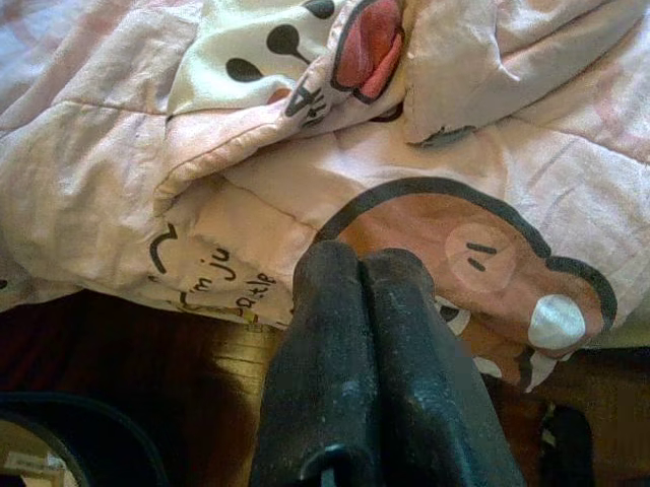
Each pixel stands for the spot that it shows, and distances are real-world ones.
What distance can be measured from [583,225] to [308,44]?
20.1 centimetres

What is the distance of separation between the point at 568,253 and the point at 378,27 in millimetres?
177

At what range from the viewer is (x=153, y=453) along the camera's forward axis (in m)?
0.49

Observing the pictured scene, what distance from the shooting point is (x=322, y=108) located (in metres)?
0.23

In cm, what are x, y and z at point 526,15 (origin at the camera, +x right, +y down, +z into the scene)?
(11.1, -12.5, 21.9)

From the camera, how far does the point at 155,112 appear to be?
0.906 feet

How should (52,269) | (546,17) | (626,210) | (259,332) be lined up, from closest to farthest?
1. (546,17)
2. (626,210)
3. (52,269)
4. (259,332)

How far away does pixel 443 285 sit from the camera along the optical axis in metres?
0.25

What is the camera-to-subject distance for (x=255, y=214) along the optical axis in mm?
261

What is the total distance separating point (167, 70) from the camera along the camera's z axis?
276 millimetres

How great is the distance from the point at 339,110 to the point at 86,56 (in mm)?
187

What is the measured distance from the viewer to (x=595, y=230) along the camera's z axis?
0.25m

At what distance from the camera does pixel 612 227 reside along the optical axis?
0.825ft

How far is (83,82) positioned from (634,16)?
0.36 meters

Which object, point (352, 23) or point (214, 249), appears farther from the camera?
point (214, 249)

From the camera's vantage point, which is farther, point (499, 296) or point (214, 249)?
point (214, 249)

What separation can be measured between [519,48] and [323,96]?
0.11 meters

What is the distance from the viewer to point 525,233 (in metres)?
0.25

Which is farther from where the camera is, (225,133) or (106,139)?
(106,139)

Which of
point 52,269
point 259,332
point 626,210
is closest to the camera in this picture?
point 626,210

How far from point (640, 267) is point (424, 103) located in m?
0.17

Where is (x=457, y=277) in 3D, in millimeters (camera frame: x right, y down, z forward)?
(83, 20, 252)

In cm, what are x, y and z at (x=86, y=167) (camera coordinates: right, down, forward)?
(-16.1, -5.3, 28.0)
